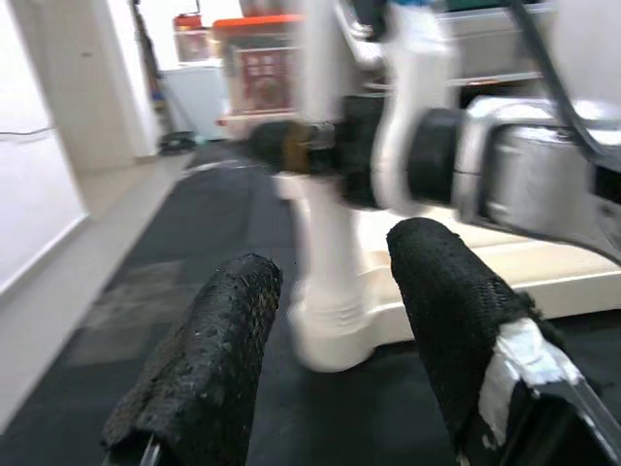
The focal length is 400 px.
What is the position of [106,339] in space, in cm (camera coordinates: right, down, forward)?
(-16.7, 8.7, 31.5)

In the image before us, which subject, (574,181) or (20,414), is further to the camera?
(20,414)

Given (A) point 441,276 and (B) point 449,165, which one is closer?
(A) point 441,276

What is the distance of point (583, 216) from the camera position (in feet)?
0.462

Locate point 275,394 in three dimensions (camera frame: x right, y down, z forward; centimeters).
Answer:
(-2.5, 10.4, 25.0)

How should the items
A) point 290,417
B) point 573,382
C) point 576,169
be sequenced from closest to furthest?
point 573,382 → point 576,169 → point 290,417

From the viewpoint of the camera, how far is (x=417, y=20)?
0.525 feet

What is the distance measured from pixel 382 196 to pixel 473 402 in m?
0.118

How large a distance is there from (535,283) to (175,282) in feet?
1.014

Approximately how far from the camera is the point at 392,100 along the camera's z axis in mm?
166

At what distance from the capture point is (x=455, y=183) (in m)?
0.163

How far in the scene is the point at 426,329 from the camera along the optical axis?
3.16 inches

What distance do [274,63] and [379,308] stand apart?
1008 millimetres

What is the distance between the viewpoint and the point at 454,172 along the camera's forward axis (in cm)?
16.2

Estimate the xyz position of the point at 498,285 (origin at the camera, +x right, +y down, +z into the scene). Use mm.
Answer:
(31, 9, 66)

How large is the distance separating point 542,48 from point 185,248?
0.387m

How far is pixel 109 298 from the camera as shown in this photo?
367mm

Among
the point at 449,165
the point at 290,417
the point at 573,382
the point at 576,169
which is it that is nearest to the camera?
the point at 573,382

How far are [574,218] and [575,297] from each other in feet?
0.562

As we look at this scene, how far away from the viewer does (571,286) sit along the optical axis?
275mm

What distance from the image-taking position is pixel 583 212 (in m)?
0.140

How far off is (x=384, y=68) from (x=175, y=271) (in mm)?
309
